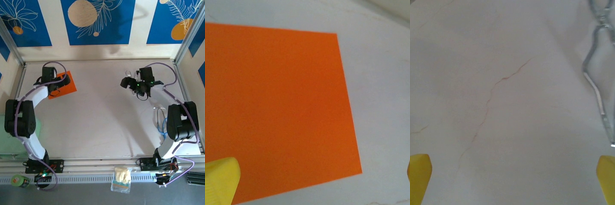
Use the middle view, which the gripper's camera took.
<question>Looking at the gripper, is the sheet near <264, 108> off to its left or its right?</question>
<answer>left</answer>
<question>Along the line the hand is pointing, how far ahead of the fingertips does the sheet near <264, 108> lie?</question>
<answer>97 mm</answer>
